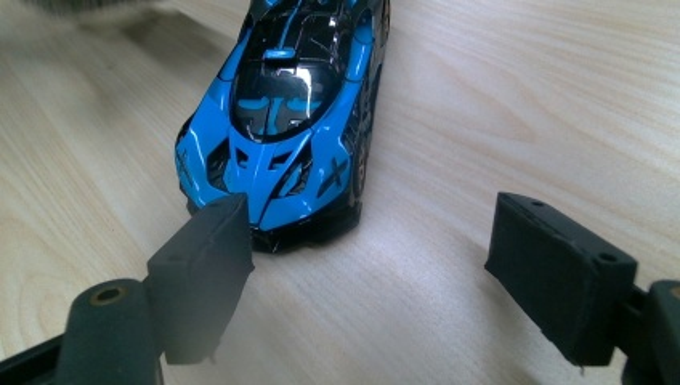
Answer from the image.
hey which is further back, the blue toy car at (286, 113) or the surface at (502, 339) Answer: the blue toy car at (286, 113)
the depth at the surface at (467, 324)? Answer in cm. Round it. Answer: 10cm
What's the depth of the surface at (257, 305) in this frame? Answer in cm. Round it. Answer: 11cm
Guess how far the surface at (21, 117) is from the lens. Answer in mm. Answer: 185mm
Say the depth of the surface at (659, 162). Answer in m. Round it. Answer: 0.12m
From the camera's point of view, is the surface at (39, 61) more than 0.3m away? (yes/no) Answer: no
